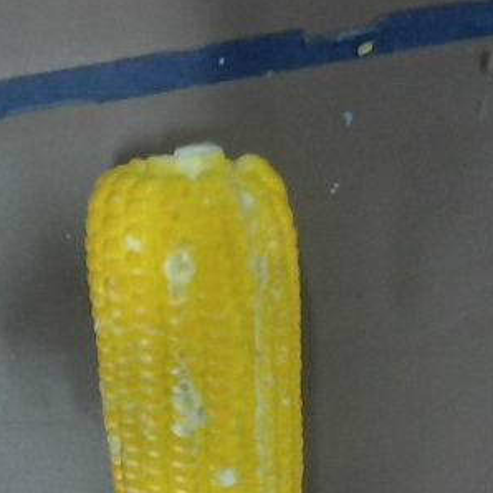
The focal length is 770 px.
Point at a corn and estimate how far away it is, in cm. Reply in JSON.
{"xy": [192, 239], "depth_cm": 14.5}
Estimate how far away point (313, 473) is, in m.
0.20
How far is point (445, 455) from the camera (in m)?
0.20
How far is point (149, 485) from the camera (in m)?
0.16
